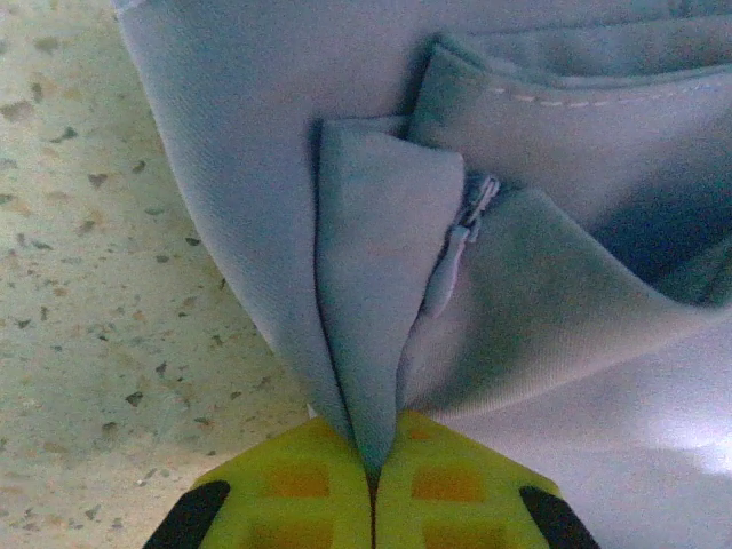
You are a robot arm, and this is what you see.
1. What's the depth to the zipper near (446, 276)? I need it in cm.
~8.5 cm.
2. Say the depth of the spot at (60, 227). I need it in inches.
~2.6 in.
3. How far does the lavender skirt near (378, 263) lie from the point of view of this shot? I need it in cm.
~7.8 cm.
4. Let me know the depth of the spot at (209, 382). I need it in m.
~0.084 m.
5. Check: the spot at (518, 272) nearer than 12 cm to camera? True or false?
True.
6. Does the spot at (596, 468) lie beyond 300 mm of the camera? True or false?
False.
